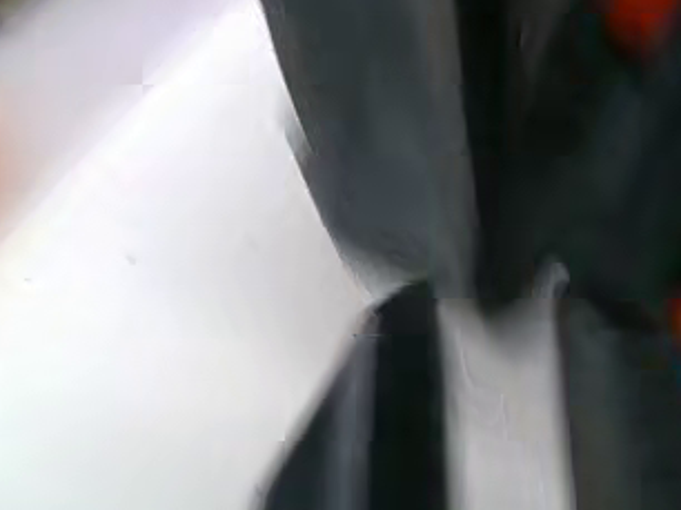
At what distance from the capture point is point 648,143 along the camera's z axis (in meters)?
0.139

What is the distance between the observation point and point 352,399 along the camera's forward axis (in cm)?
7.7

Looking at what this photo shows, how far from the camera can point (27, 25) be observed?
0.479m

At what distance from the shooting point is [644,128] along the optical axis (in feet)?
0.464

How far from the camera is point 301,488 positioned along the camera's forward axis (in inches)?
2.79
